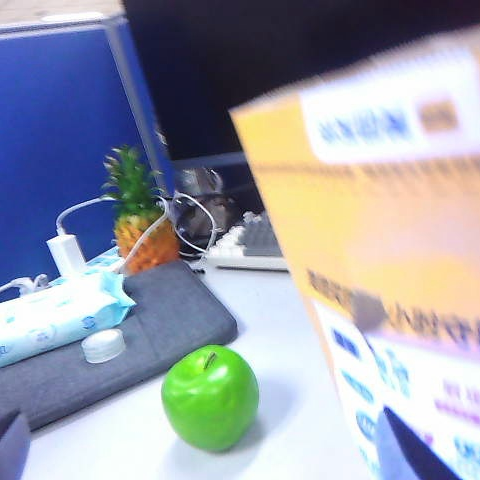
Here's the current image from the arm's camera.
Let me know whether the green apple exceeds 10 cm in width. True or false?
Answer: False.
